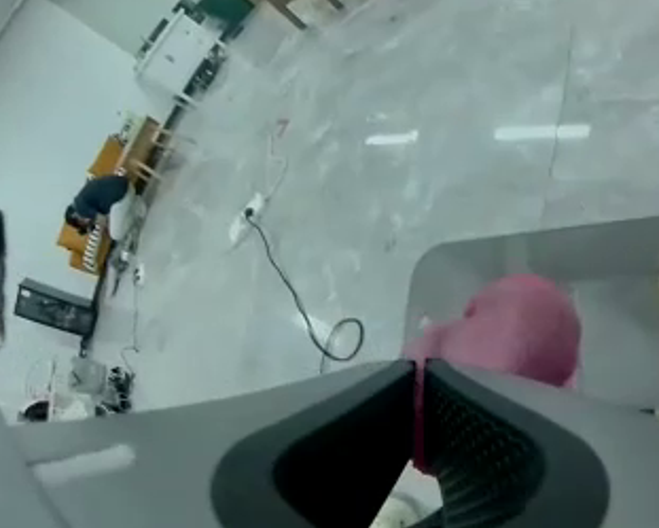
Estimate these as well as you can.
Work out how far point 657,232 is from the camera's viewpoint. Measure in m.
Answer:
That's 0.216 m.
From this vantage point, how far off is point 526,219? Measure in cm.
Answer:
That's 52.1 cm.
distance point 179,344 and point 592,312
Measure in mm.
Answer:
Around 1657 mm.
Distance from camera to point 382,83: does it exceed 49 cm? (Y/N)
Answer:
Y
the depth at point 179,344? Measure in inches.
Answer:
Looks like 62.0 in.
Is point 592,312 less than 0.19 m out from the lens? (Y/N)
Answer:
N
